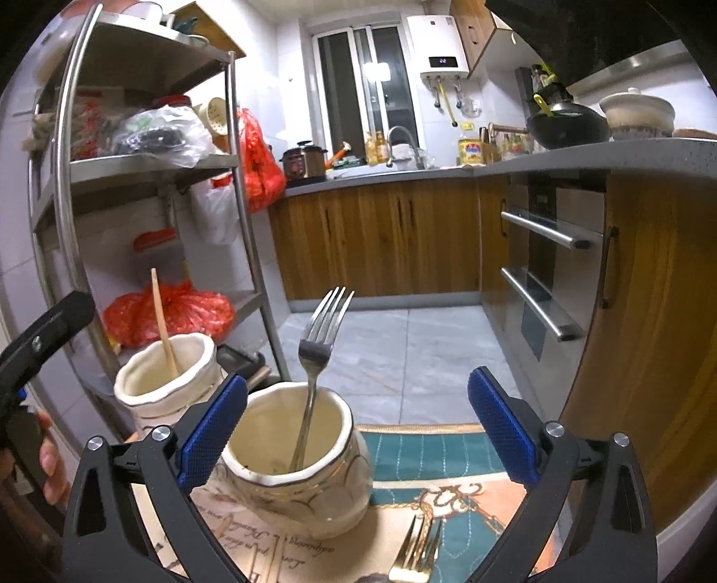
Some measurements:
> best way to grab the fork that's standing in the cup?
By its neck, above the rim
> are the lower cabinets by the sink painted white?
No, the lower cabinets are brown wood-grain.
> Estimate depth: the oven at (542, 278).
approximately 65.1 centimetres
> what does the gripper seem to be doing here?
It looks like it's sorting utensils into or out of the ceramic cups.
